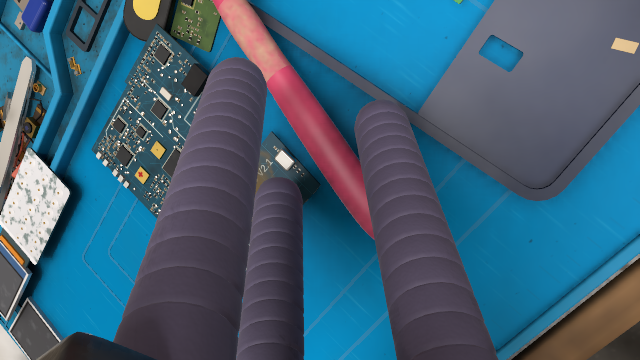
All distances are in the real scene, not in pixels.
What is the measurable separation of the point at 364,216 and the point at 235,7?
0.293 ft

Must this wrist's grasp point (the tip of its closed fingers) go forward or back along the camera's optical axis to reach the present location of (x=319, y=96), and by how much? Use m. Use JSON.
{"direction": "forward", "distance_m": 0.020}

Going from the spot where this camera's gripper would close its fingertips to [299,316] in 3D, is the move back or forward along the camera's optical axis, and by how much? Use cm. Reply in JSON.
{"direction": "back", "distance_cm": 3.1}

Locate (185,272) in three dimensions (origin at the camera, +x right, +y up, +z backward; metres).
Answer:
(-0.019, -0.013, -0.060)

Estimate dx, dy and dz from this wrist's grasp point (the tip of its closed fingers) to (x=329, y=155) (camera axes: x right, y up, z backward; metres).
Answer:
(0.010, -0.009, -0.010)

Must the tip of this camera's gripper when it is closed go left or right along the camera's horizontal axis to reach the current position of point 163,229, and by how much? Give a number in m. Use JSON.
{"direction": "left", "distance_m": 0.019}

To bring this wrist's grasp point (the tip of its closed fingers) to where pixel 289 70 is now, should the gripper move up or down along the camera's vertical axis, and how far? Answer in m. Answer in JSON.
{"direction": "up", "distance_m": 0.022}

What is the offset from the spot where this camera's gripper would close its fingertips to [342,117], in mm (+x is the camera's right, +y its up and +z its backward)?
(15, 6, -18)

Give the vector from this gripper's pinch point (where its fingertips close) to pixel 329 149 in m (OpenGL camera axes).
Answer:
(0.010, -0.006, -0.010)

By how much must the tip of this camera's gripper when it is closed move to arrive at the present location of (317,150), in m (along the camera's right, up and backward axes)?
(0.006, -0.007, -0.011)

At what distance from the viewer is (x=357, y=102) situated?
0.506ft

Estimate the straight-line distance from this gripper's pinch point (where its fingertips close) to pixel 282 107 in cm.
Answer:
1.9

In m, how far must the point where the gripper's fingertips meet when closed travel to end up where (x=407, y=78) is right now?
0.042

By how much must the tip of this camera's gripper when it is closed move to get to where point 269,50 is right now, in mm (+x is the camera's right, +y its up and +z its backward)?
(-12, 30, -12)

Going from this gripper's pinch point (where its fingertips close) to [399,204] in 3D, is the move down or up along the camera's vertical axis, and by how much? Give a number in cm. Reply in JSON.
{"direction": "down", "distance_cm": 2.3}

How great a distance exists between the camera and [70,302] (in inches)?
9.32

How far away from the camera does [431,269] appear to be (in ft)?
0.257

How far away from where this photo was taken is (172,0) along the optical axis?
17.3 centimetres
